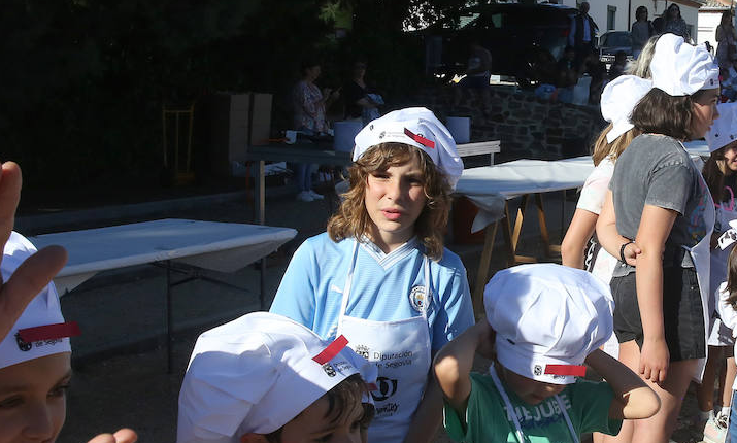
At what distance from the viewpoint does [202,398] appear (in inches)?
83.1

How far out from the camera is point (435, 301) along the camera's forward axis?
3.09m

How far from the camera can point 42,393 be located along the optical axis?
65.8 inches

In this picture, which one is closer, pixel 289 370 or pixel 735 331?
pixel 289 370

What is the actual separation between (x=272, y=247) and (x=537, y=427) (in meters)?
4.61

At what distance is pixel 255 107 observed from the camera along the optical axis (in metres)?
15.7

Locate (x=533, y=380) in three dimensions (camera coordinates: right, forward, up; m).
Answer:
(0.41, 2.75, -0.39)

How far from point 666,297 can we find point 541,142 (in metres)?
14.0

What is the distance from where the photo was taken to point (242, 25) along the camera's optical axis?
14.8 metres

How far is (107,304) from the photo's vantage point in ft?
28.8

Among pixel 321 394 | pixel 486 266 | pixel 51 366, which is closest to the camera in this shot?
pixel 51 366

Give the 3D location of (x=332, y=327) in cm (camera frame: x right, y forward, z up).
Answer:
(-10, 302, -28)

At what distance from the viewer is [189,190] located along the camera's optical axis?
14.8 meters

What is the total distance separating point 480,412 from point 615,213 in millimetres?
1738

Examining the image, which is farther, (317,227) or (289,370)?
(317,227)

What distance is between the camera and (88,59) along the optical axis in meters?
11.7

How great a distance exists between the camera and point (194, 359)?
2180 millimetres

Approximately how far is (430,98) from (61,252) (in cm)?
1781

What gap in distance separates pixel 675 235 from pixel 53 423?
3.06 m

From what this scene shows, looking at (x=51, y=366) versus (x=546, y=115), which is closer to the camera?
(x=51, y=366)

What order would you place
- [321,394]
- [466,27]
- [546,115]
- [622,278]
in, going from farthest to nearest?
[466,27] > [546,115] > [622,278] > [321,394]

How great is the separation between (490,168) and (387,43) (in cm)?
908

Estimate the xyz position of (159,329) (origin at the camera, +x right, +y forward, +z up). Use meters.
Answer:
(-1.44, 7.87, -0.75)
